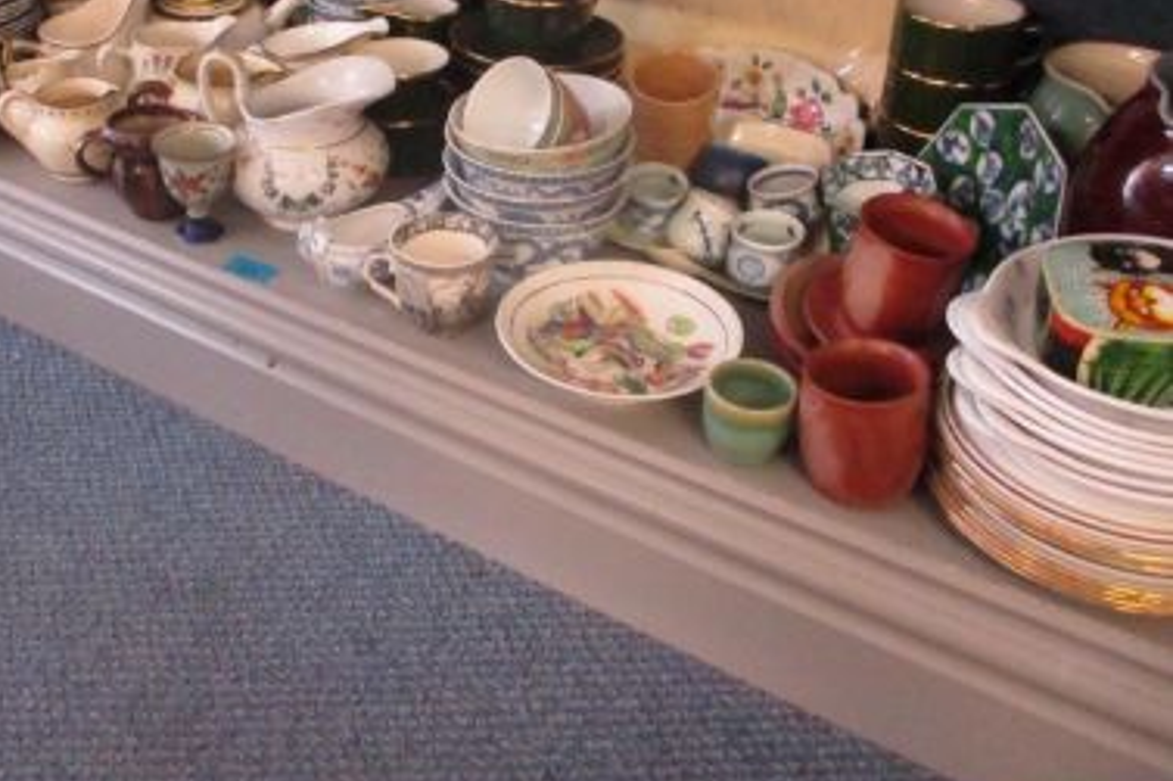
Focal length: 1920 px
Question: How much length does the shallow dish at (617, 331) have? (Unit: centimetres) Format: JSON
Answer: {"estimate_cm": 18}

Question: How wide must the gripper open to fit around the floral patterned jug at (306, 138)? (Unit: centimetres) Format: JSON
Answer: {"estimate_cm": 13}

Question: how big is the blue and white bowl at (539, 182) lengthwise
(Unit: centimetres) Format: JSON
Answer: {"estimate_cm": 13}

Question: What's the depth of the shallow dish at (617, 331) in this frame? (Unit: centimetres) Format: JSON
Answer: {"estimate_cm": 139}

